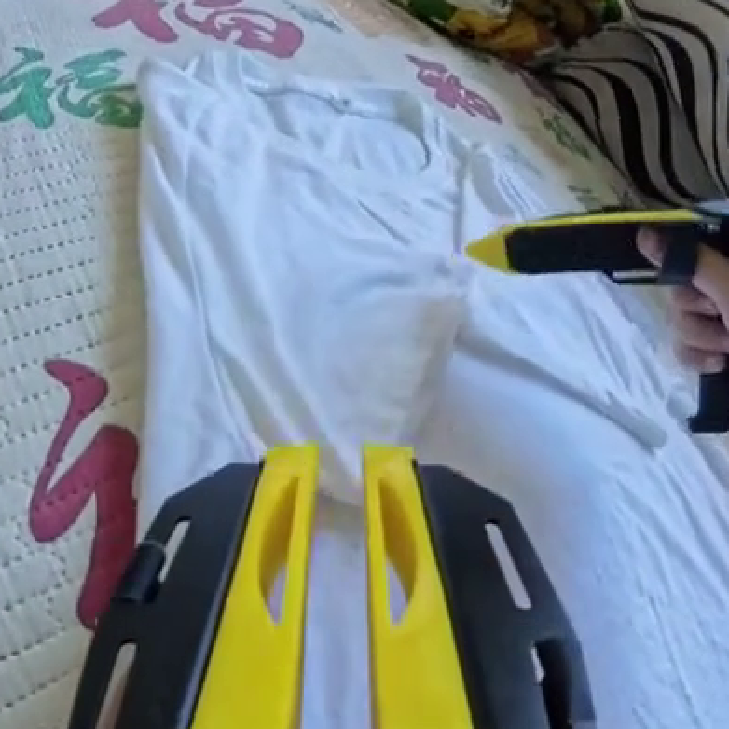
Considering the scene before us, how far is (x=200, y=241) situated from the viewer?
11.93 inches

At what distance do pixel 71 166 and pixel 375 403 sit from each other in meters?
0.242

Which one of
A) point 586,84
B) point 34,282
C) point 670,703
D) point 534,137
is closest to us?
point 34,282

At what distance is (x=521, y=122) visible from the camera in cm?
78.6

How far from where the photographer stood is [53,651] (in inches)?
6.28

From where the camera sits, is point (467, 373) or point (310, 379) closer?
point (310, 379)

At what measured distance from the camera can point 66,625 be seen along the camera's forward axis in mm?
168

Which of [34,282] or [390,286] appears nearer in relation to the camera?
[34,282]

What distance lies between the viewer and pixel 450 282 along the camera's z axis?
406 mm

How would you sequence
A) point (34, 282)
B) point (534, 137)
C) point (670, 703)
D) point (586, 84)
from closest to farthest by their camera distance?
1. point (34, 282)
2. point (670, 703)
3. point (534, 137)
4. point (586, 84)

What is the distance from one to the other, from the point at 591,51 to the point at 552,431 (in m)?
1.029

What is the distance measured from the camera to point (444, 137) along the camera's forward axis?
569mm

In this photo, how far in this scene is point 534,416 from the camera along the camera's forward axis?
14.48 inches

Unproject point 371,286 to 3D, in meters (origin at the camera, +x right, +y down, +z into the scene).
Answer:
(0.005, -0.054, 0.357)

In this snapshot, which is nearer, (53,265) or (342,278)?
(53,265)

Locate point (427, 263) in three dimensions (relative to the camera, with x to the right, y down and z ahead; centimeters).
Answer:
(4.9, -7.9, 40.4)

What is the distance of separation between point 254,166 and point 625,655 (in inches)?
17.01

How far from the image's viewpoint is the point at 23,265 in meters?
0.240

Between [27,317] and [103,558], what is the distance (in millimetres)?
126

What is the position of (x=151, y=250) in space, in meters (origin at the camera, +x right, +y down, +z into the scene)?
(-0.120, -0.067, 0.282)

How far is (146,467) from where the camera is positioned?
21.7 cm

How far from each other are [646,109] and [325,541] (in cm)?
107.3

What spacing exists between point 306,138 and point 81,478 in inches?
13.21
